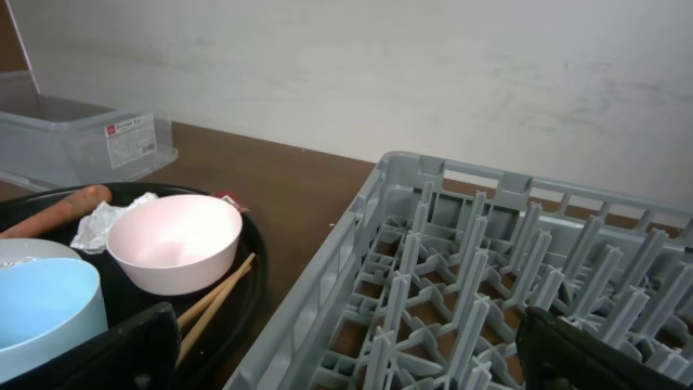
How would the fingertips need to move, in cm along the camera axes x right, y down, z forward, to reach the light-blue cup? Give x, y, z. (-20.1, 3.8, 14.5)
